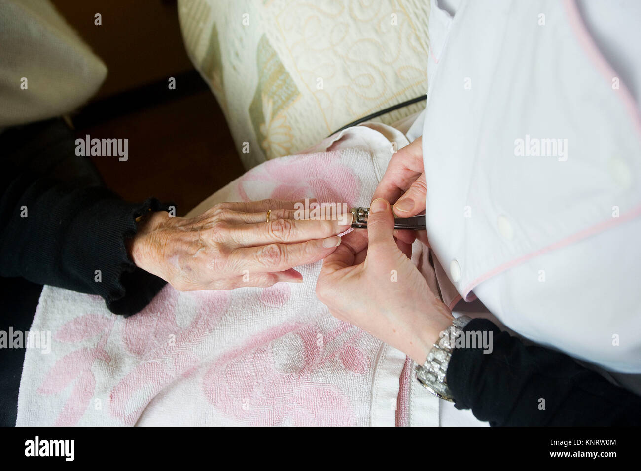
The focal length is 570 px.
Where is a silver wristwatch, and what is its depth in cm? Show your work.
Pixel: (440, 361)
Opposite edges: (429, 391), (457, 317)
Size in pixels = sqrt((457 - 429)^2 + (391 - 317)^2) = 79 px
True size ≈ 5.6 cm
Distance from the camera = focal length * true size / size in pixels = 570 * 5.6 / 79 = 40.4 cm
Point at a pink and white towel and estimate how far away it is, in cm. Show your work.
Pixel: (231, 334)
Opposite edges: (19, 408), (420, 254)
Size in pixels = sqrt((420 - 19)^2 + (408 - 254)^2) = 430 px
True size ≈ 36.6 cm
Distance from the camera = focal length * true size / size in pixels = 570 * 36.6 / 430 = 48.5 cm
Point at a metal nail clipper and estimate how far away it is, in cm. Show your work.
Pixel: (398, 221)
Opposite edges: (352, 216), (424, 224)
Size in pixels = sqrt((424 - 352)^2 + (224 - 216)^2) = 72 px
True size ≈ 6.1 cm
Distance from the camera = focal length * true size / size in pixels = 570 * 6.1 / 72 = 48.3 cm
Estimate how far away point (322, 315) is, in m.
0.50
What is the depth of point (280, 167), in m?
0.56
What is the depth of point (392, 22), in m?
0.57
